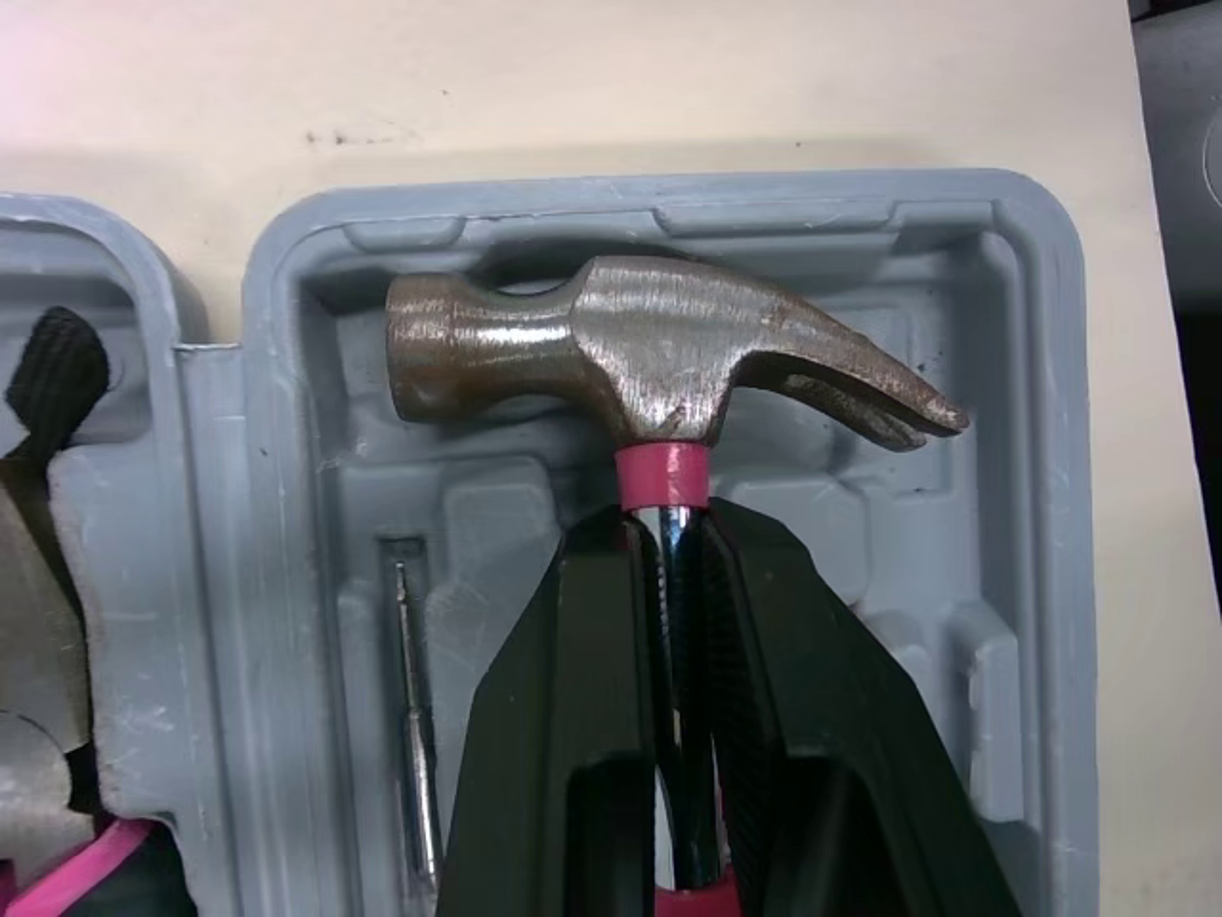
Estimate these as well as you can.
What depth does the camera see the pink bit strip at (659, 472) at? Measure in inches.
Its depth is about 3.7 inches.
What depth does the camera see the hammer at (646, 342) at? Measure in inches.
Its depth is about 3.7 inches.
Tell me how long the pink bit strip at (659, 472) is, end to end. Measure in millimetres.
11 millimetres, roughly.
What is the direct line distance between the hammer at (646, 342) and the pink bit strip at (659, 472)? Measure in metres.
The distance is about 0.016 metres.
